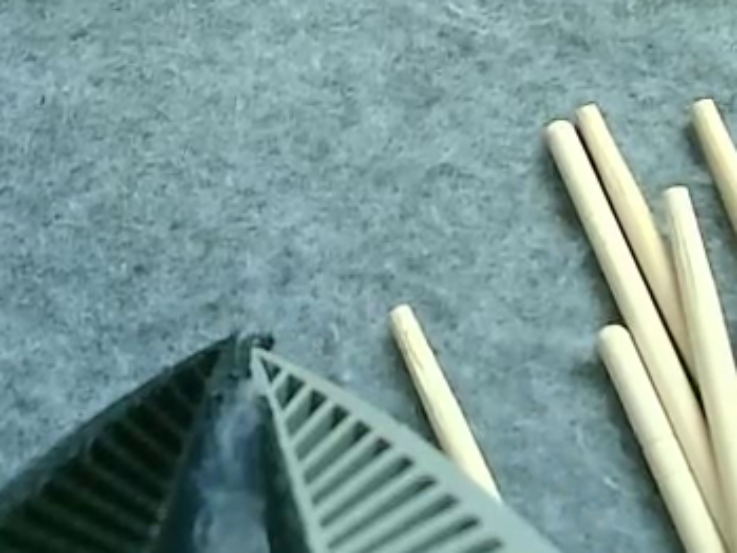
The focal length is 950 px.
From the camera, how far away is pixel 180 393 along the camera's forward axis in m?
0.123

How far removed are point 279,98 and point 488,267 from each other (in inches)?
2.13

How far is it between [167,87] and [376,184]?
0.159 feet

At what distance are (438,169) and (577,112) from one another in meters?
0.029

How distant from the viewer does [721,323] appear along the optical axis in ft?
0.537

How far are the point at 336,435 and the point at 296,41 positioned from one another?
0.344 feet

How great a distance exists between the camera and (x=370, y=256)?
0.581ft

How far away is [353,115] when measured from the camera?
0.615ft

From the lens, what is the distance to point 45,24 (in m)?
0.197

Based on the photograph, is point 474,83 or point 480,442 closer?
point 480,442

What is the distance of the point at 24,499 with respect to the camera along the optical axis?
0.097 meters

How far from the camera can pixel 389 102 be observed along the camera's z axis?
0.188 metres

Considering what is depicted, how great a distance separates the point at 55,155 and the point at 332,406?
9.6 centimetres

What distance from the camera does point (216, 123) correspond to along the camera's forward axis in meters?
0.188

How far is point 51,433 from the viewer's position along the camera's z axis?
0.549 ft

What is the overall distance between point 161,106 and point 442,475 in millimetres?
113

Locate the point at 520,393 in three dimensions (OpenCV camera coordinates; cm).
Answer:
(2.6, 2.0, 16.8)

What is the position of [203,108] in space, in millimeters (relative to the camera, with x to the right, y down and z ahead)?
(-33, -34, 189)

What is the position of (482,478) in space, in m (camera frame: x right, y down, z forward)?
(0.018, 0.033, 0.160)
